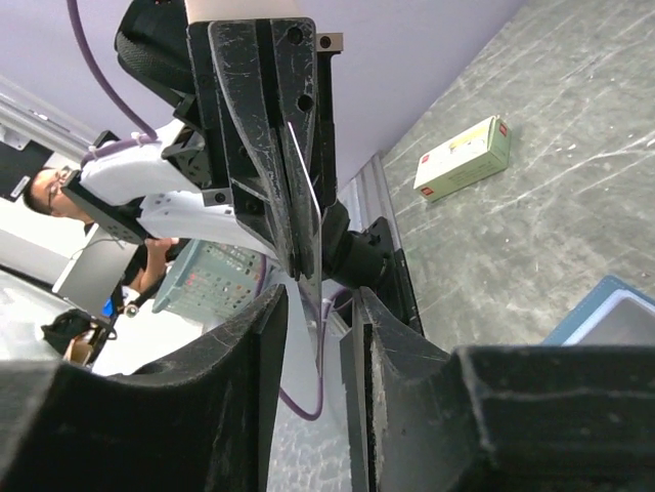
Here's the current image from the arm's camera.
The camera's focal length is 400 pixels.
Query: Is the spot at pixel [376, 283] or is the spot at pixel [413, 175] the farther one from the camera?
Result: The spot at pixel [413, 175].
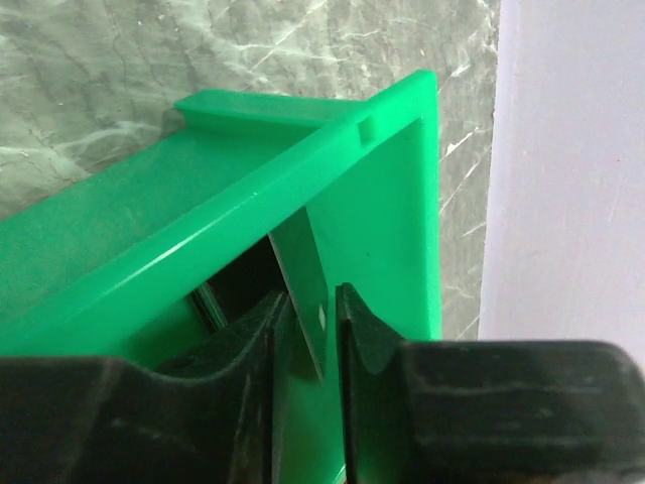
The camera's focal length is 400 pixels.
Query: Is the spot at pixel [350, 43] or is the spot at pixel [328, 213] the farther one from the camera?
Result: The spot at pixel [350, 43].
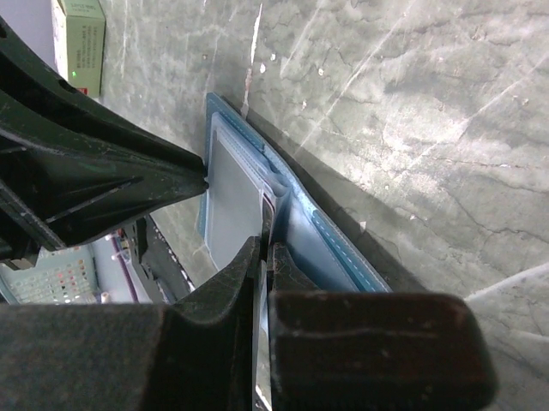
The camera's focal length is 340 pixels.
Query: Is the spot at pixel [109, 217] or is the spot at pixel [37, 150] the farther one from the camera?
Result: The spot at pixel [109, 217].
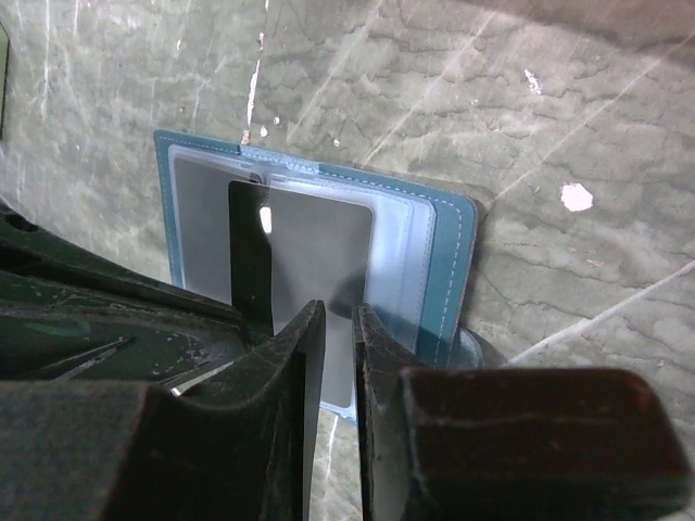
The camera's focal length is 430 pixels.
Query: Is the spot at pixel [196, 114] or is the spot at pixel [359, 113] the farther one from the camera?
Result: The spot at pixel [196, 114].
